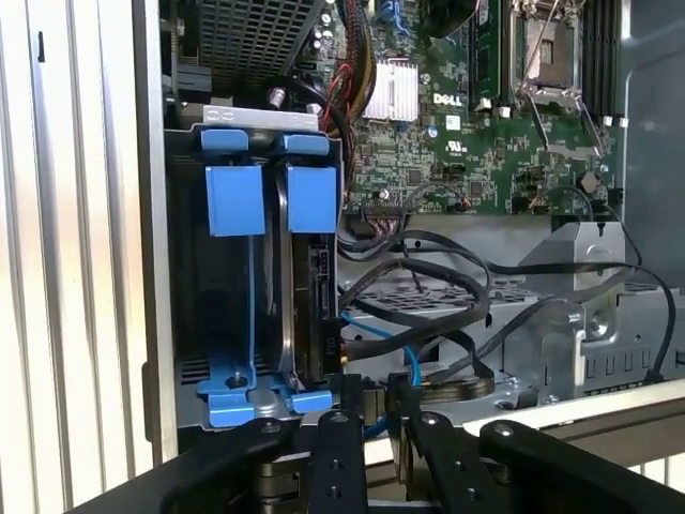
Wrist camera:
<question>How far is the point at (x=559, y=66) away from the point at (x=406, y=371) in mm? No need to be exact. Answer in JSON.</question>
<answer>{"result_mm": 311}</answer>
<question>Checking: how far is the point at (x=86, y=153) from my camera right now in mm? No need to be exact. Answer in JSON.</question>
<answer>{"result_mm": 282}</answer>
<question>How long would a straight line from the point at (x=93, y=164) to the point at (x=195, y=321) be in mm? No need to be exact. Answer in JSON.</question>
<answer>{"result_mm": 127}</answer>
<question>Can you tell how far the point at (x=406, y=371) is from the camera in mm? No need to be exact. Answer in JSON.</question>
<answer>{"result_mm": 250}</answer>
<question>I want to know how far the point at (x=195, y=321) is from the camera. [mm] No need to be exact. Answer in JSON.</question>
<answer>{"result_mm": 293}</answer>
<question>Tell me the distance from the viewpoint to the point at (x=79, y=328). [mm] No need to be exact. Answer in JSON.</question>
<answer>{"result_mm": 285}</answer>
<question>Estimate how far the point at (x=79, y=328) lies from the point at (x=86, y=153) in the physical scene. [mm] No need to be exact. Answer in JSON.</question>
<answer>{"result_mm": 118}</answer>
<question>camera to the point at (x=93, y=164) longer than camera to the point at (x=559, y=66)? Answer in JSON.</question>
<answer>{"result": false}</answer>
